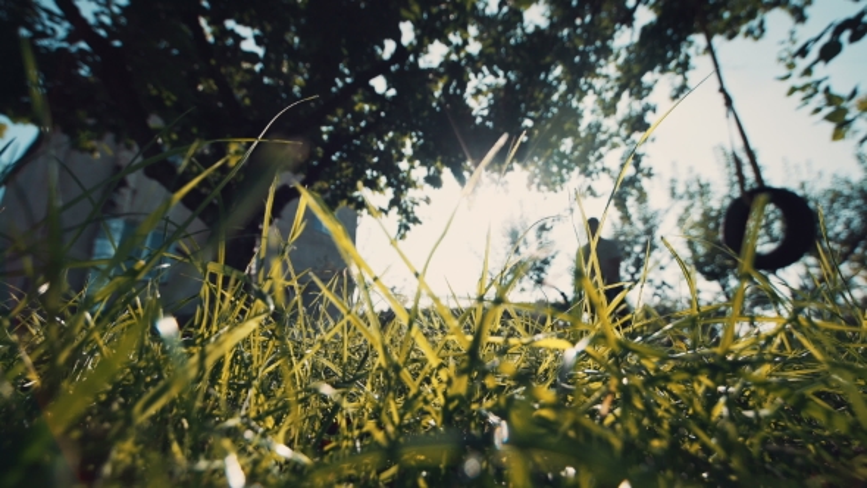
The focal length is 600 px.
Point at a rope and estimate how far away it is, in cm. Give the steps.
Location: (736, 122)
Edge pixels: (706, 27), (758, 185)
Apparent size = sqrt((758 - 706)^2 + (185 - 27)^2) = 166 px
True size: about 110.0 cm
Distance = focal length * true size / apparent size = 600 * 110.0 / 166 = 397.6 cm
